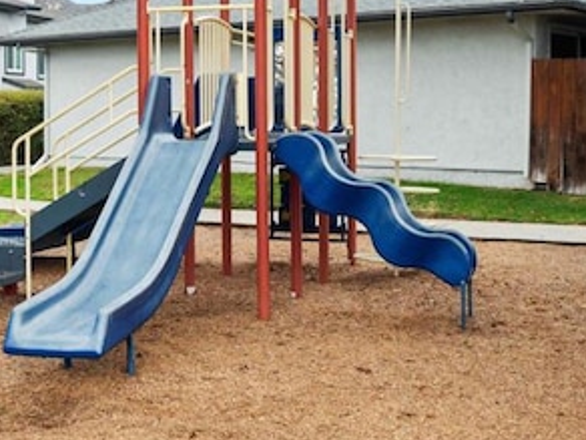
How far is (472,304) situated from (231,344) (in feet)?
6.62

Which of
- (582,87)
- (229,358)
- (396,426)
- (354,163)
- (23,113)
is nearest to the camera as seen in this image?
(396,426)

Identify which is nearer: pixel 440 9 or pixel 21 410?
pixel 21 410

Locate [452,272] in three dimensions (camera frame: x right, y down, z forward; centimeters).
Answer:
(104, 33, 625)

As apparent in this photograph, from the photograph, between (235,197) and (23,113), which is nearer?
(235,197)

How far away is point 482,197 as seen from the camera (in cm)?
1327

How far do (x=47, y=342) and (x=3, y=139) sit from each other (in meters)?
16.9

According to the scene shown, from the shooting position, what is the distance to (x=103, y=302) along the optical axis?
17.3 ft

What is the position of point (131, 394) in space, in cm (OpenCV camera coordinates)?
(-83, 89, 488)

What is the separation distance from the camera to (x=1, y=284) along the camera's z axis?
6861 millimetres

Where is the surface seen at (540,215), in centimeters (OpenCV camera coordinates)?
(307, -6, 1192)

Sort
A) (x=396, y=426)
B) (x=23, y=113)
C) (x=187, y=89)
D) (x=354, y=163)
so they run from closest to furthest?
1. (x=396, y=426)
2. (x=187, y=89)
3. (x=354, y=163)
4. (x=23, y=113)

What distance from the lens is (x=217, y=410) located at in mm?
4632

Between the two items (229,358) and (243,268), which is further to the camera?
(243,268)

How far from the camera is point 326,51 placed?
7.41 metres

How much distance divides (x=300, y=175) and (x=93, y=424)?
9.24 feet

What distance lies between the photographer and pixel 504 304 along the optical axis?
7113 millimetres

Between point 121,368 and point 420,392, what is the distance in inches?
65.4

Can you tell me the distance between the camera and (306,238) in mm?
8425

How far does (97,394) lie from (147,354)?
78 cm

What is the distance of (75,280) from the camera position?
537cm

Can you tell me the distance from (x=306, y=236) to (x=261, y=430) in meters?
4.27

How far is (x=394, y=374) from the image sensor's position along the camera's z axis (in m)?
5.27
